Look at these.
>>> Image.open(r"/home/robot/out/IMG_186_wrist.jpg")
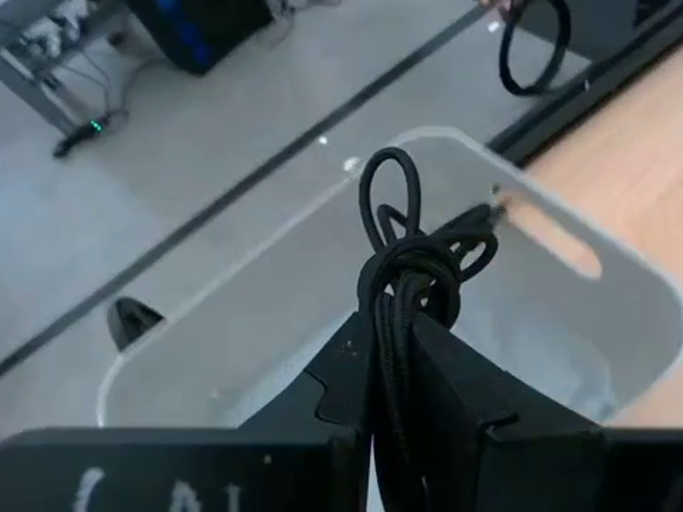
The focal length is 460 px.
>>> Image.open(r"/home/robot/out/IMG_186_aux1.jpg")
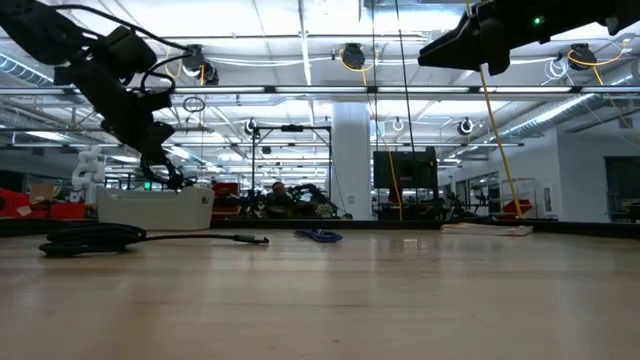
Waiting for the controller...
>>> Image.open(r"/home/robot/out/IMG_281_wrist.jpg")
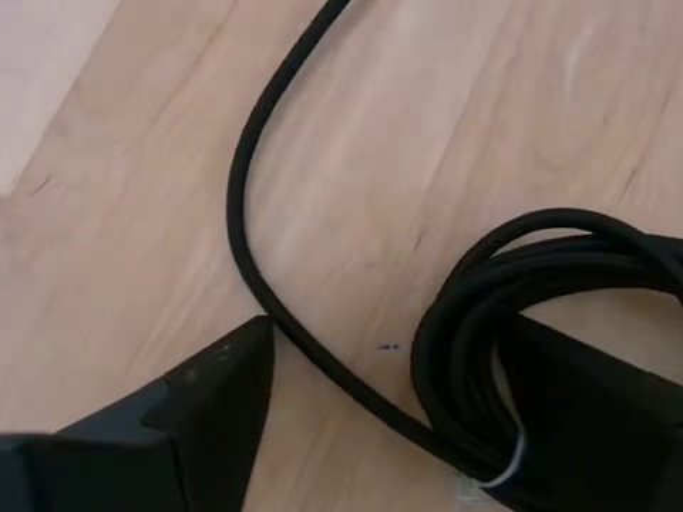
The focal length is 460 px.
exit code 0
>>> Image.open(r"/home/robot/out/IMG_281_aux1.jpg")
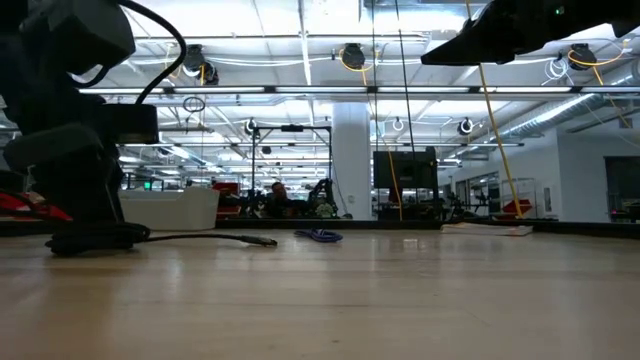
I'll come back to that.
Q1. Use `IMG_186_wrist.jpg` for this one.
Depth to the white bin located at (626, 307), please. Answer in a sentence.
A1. The white bin located at (626, 307) appears at a camera distance of 21 cm.

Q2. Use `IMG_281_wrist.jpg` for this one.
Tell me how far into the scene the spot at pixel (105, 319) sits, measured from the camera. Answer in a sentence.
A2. The z-distance from the camera to the spot at pixel (105, 319) is 11 cm.

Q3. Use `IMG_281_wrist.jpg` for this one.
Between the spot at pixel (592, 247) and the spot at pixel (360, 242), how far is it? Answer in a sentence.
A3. The spot at pixel (360, 242) and the spot at pixel (592, 247) are 5 cm apart.

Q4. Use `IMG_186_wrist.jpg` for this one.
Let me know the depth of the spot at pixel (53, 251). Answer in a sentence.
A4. Along the camera's viewing axis, the spot at pixel (53, 251) is 183 cm out.

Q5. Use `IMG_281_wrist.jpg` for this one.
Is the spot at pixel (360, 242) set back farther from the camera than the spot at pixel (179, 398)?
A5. yes

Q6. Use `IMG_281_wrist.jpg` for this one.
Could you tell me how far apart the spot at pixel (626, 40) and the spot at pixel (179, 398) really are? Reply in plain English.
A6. Straight-line distance, the spot at pixel (626, 40) to the spot at pixel (179, 398): 14 cm.

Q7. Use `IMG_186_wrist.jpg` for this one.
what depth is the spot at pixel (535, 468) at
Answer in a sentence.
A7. Seen from the camera, the spot at pixel (535, 468) lies at a depth of 5 cm.

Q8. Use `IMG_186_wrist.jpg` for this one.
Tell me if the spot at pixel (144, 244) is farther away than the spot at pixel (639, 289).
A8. yes

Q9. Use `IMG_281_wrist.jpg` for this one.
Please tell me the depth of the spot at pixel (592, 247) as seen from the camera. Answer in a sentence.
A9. Along the camera's viewing axis, the spot at pixel (592, 247) is 10 cm out.

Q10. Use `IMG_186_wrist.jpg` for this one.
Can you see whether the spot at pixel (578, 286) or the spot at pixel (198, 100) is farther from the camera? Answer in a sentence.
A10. Of the spot at pixel (578, 286) and the spot at pixel (198, 100), the one sitting further away is the spot at pixel (198, 100).

